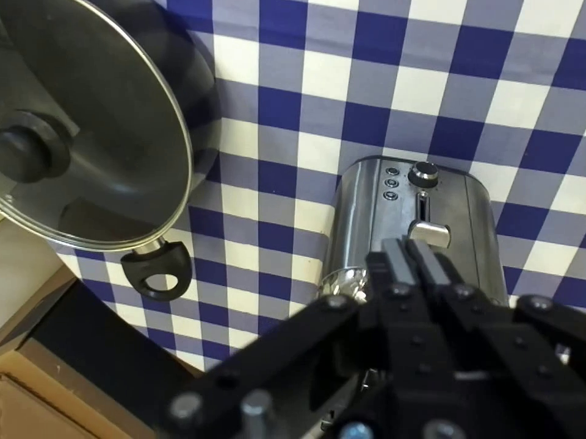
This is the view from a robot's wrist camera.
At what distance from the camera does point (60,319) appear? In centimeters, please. 85.2 centimeters
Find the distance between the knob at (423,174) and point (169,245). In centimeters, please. 25.8 centimeters
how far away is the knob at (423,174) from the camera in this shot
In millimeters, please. 394 millimeters
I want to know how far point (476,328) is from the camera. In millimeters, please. 106 millimeters
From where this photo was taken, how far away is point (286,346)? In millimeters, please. 102 millimeters
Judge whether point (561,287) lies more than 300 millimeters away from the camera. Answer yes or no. Yes
